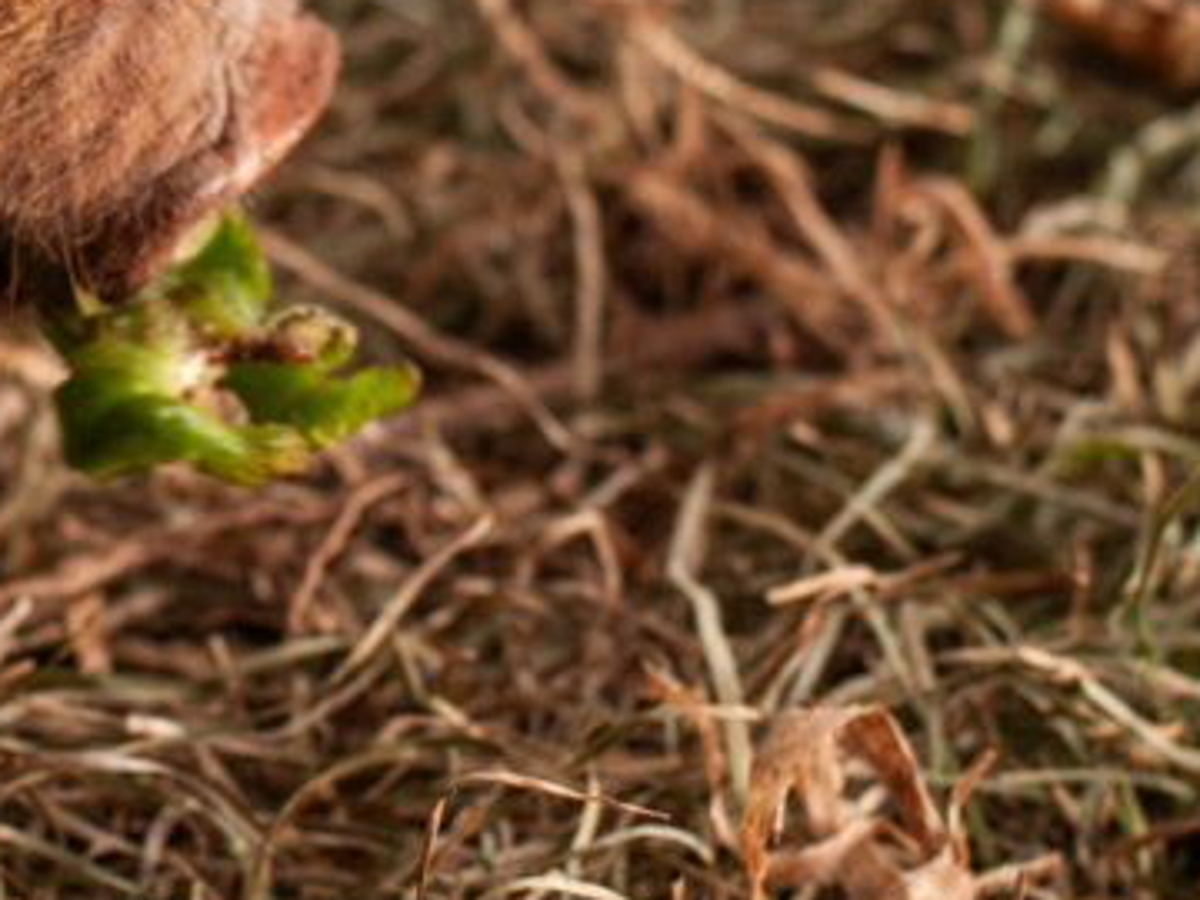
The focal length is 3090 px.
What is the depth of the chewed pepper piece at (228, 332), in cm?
198.5
